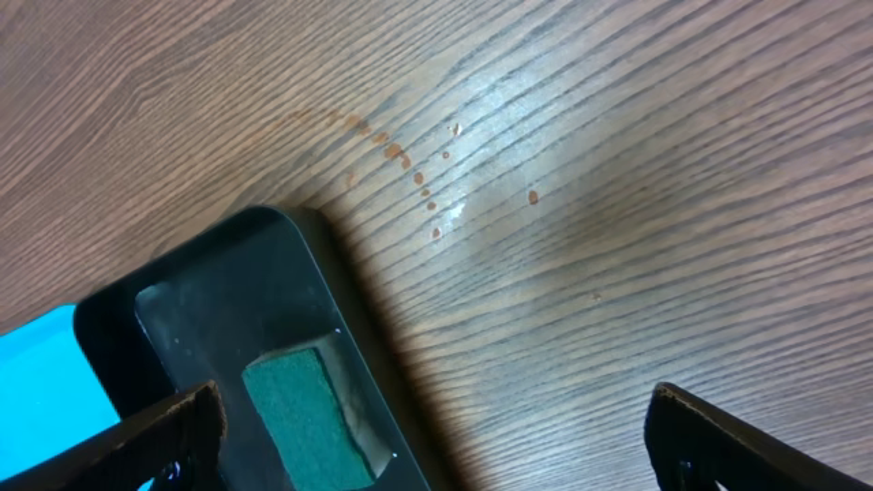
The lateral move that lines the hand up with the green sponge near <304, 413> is 3 inches left.
